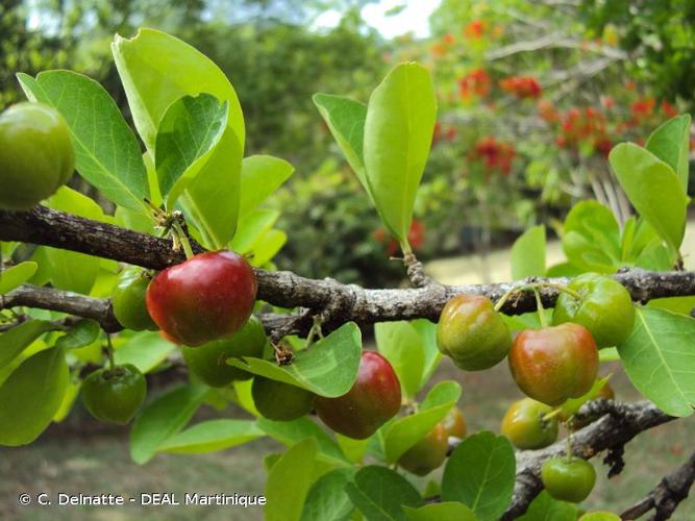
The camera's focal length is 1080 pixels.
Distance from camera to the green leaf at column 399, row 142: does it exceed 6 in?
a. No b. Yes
b.
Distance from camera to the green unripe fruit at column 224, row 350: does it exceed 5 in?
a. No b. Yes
b.
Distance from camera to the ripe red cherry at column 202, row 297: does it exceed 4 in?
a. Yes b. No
a.
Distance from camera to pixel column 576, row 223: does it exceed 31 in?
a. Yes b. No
b.
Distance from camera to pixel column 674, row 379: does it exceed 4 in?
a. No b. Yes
b.
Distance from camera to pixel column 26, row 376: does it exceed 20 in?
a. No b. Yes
a.
